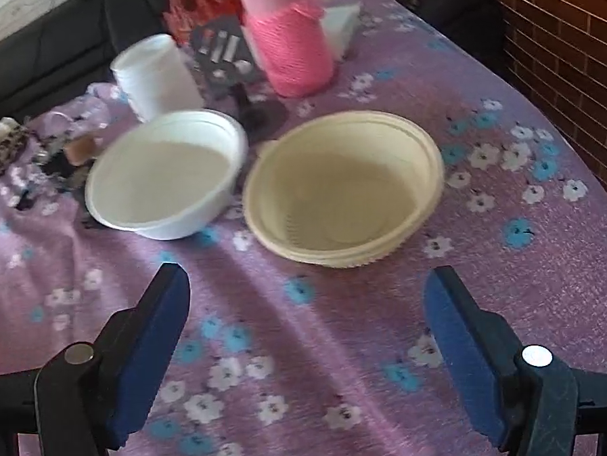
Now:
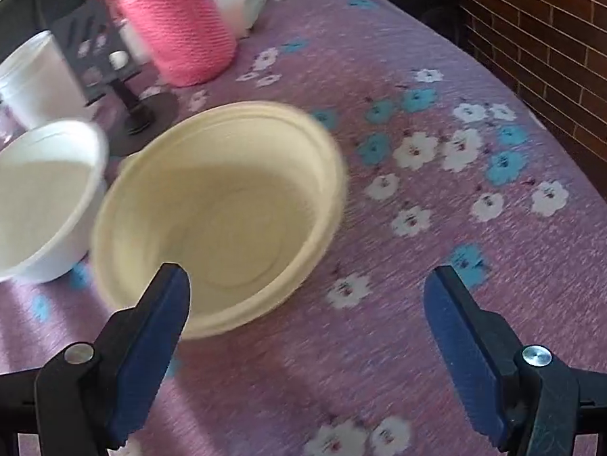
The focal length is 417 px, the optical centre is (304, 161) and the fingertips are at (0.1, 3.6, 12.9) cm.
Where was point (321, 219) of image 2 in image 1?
[425, 198]
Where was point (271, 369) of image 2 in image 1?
[381, 297]
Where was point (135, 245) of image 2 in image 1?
[271, 209]
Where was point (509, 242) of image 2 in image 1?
[547, 216]
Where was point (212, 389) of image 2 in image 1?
[338, 309]
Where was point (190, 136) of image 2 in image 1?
[318, 133]
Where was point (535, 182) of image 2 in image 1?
[565, 179]
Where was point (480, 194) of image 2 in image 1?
[528, 186]
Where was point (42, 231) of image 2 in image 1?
[183, 196]
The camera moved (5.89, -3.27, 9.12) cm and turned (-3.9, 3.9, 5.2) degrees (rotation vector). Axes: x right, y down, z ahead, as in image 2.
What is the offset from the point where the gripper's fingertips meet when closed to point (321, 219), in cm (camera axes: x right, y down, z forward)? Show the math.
Match in image 1: (425, 198)
Lens distortion: too large to triangulate
Estimated depth ≈ 18.2 cm
Right of the camera = (x - centre x) · depth / focal length = (321 - 304) · 18.2 / 417 = 0.7 cm
Down from the camera = (y - centre y) · depth / focal length = (219 - 161) · 18.2 / 417 = 2.5 cm
From the fingertips = (right, down, depth) - fingertips = (0.7, 2.5, 18.2) - (0.1, 3.6, 12.9) = (0.6, -1.1, 5.3) cm
Would the fingertips close on that exact spot? no
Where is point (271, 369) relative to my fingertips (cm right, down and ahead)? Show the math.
Match in image 1: (381, 297)
Lens distortion: too large to triangulate
Estimated depth ≈ 18.6 cm
Right of the camera ≈ -1.7 cm
Down from the camera ≈ 10.2 cm
From the fingertips = (right, down, depth) - fingertips = (-1.7, 10.2, 18.6) - (0.1, 3.6, 12.9) = (-1.8, 6.6, 5.7) cm
Would the fingertips close on that exact spot? no
